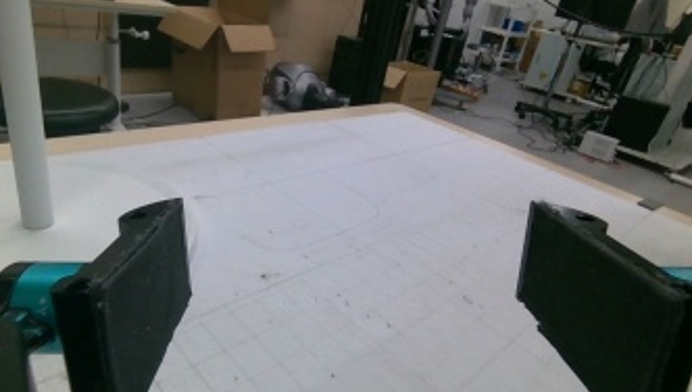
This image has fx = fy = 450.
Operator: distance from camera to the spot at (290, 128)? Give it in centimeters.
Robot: About 59.7 cm
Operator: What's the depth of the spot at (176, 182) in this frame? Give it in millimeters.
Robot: About 403 mm
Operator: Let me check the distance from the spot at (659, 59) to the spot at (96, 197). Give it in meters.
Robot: About 3.855 m
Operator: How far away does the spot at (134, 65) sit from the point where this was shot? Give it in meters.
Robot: About 2.554 m
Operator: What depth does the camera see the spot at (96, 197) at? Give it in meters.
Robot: About 0.337 m
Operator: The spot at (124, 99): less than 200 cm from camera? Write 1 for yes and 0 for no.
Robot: 0
